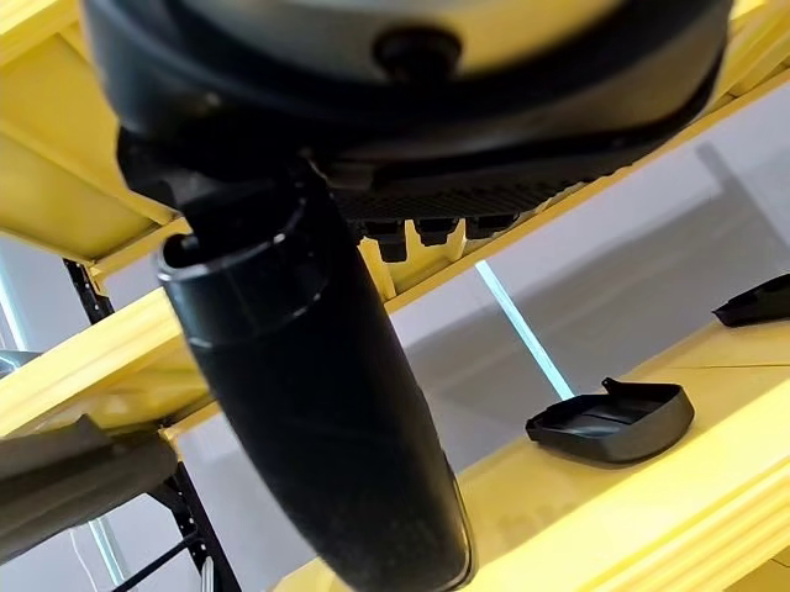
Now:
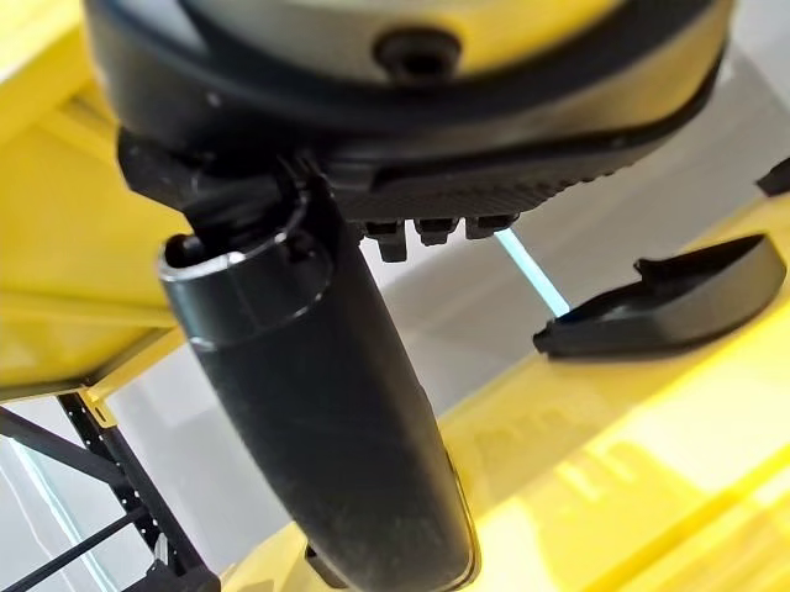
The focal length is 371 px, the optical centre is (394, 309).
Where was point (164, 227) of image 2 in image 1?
hidden
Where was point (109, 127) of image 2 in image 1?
hidden
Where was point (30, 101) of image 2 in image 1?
hidden
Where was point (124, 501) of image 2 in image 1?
[181, 526]
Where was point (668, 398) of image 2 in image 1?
[604, 501]
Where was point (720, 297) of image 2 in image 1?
[643, 434]
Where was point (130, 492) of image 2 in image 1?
[187, 519]
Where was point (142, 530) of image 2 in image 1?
[193, 554]
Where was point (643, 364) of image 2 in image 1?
[597, 469]
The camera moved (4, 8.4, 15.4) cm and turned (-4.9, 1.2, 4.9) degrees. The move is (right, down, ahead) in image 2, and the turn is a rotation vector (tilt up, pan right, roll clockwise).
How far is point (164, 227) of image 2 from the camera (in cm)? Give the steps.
In image 1: hidden, so can't triangulate
Depth ≈ 37.7 cm
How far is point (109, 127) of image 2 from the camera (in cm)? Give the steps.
In image 1: hidden, so can't triangulate
Depth ≈ 23.5 cm
